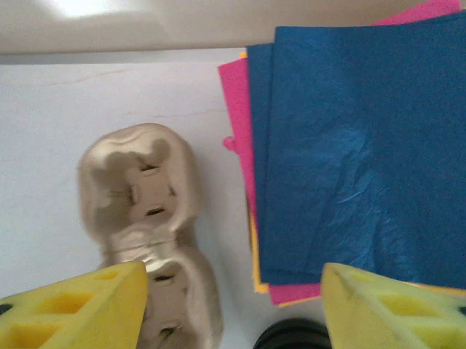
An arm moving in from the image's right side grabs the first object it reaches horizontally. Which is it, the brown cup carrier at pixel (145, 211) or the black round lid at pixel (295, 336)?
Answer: the black round lid
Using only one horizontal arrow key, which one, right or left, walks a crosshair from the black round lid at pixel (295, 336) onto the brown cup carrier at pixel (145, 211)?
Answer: left
